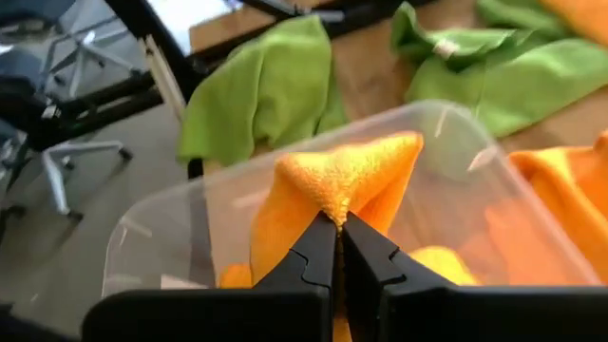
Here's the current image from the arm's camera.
> What would you say the width of the green towel located at (267, 100) is? Tell me briefly.
Somewhere near 130 millimeters.
> What's the camera's distance to the orange towel located at (583, 20)? Tell me briefly.
Around 364 millimeters.
> From this vantage point, how far off is the green towel located at (267, 100)? Answer in a sentence.
It's about 370 millimeters away.
> Sanity check: how long is the green towel located at (267, 100) really? Tell me briefly.
Estimated 201 millimeters.
